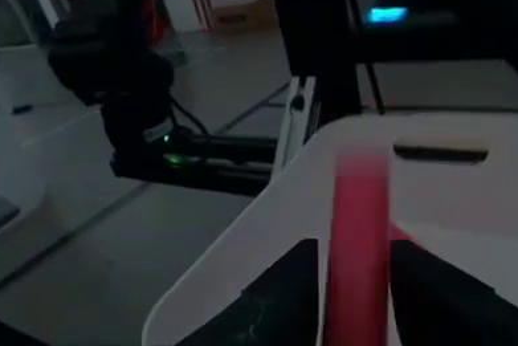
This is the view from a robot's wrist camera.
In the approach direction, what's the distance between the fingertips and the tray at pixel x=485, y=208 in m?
About 0.135 m.
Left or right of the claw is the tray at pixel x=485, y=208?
Right.
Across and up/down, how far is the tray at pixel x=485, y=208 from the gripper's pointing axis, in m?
0.088 m right, 0.047 m down.
